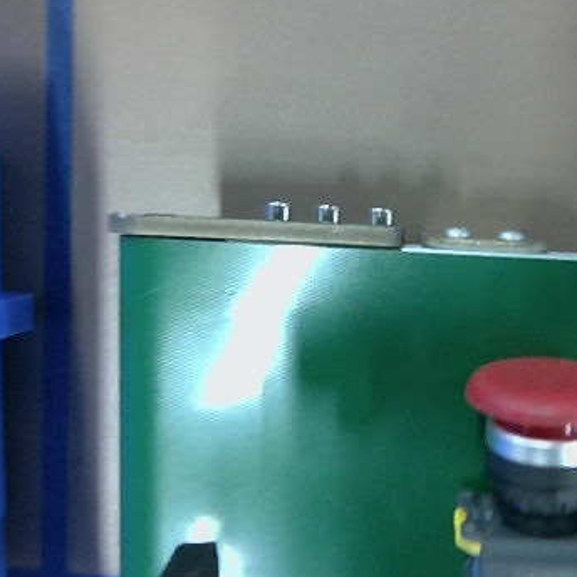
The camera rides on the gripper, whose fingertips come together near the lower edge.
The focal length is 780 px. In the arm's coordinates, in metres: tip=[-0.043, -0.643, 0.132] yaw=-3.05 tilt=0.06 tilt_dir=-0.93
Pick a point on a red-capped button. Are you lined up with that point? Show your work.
Red-capped button: pixel (539, 396)
Going straight down, the gripper lands at: (456, 472)
Offset right in the image: about 0.021 m
Offset up in the image: about 0.023 m
Image right, in the arm's axes = (cos(yaw), sin(yaw)) = (cos(-3.05), sin(-3.05)) = (-0.996, -0.091)
Image up, in the arm's axes = (-sin(yaw), cos(yaw)) = (0.091, -0.996)
Move = offset right * image right + offset up * image up = 0.021 * (-0.996, -0.091) + 0.023 * (0.091, -0.996) = (-0.019, -0.025) m
Goal = tip + move = (-0.043, -0.643) + (-0.019, -0.025) = (-0.062, -0.668) m
Distance to move = sqrt((-0.019)^2 + (-0.025)^2) = 0.031 m
Lined up (within 0.02 m)? 0.031 >= 0.02, so no
